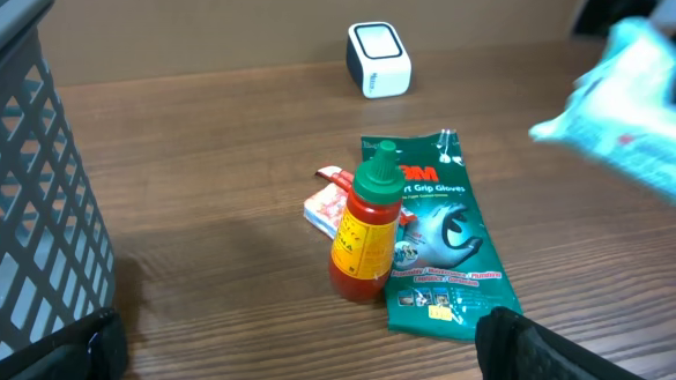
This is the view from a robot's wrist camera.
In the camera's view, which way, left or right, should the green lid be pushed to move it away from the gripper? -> right
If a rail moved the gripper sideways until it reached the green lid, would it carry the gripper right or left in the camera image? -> right
